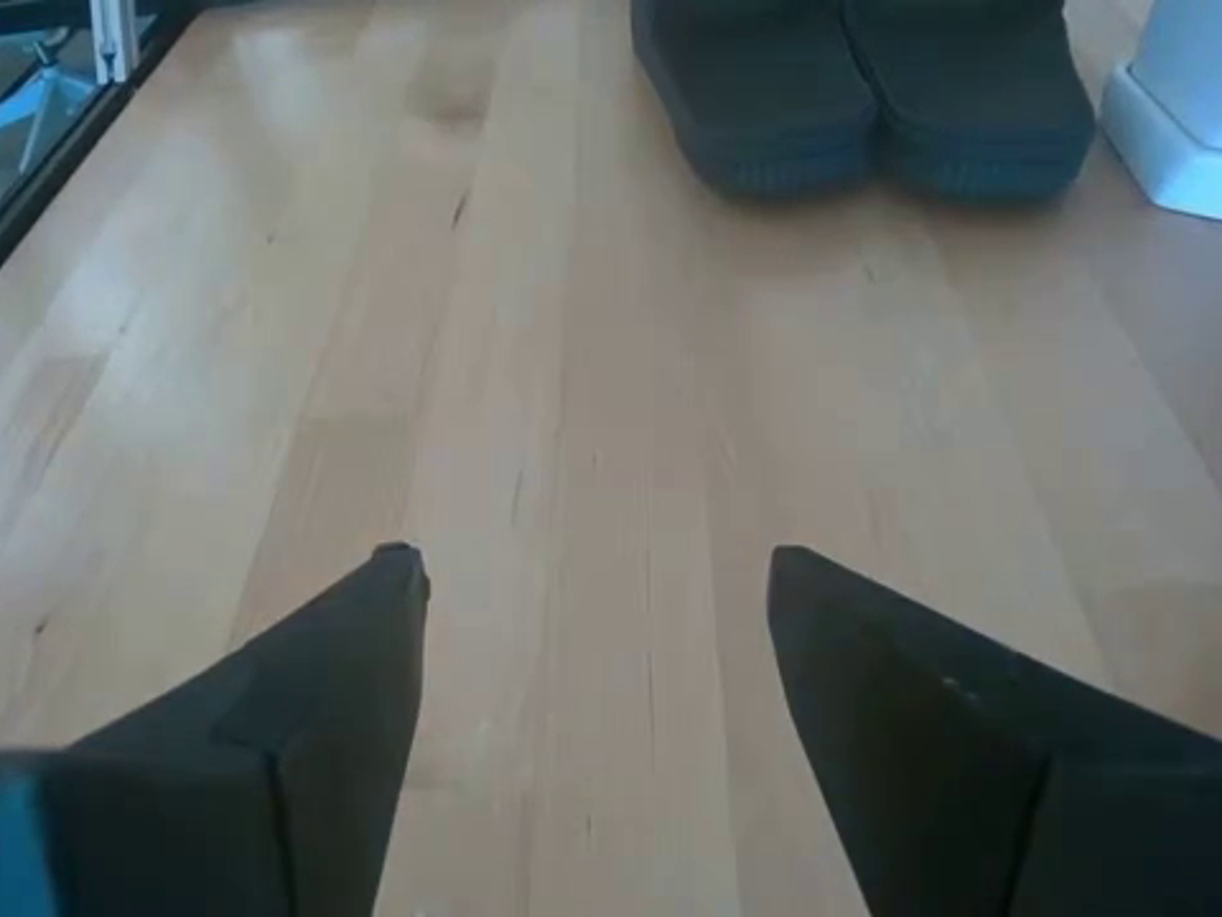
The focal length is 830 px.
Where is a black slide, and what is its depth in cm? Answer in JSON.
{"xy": [744, 59], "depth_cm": 37.3}
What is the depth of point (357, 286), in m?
0.353
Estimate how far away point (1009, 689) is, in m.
0.068
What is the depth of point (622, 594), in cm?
23.6
